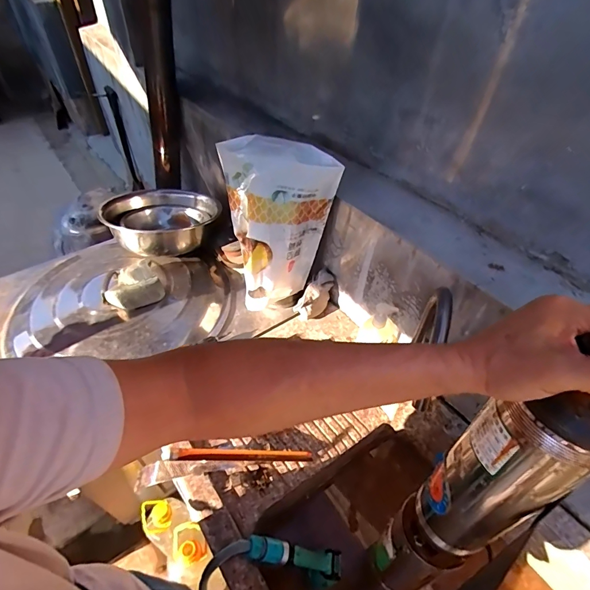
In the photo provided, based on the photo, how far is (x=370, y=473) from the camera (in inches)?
35.84

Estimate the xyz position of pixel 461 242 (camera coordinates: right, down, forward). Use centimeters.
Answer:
(30.2, -9.5, 66.8)

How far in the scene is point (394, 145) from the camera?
0.768 m

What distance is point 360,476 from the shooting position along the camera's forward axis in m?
0.911

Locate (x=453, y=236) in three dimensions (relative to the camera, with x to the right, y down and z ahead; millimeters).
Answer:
(293, -108, 681)

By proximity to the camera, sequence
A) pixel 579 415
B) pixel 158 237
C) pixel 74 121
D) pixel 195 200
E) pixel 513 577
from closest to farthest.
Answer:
1. pixel 579 415
2. pixel 513 577
3. pixel 158 237
4. pixel 195 200
5. pixel 74 121

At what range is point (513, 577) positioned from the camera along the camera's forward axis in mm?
699

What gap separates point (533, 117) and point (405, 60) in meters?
0.254

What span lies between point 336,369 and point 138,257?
823mm

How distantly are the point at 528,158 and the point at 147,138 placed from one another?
1457 mm

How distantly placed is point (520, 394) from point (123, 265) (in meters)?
0.934

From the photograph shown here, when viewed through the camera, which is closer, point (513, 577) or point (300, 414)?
point (300, 414)

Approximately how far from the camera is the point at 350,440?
0.765m

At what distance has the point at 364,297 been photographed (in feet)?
2.779

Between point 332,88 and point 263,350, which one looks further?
point 332,88

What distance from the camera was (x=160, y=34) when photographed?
103.3 centimetres

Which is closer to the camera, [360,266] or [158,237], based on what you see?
[360,266]

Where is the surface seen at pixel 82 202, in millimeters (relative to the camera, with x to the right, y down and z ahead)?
(-679, -297, 1179)

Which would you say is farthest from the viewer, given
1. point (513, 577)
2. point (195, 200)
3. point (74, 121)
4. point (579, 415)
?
point (74, 121)

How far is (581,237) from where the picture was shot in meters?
0.555

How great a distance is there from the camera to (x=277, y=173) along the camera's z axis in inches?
27.51

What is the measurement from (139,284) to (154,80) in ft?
2.513

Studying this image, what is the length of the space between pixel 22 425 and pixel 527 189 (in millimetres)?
714
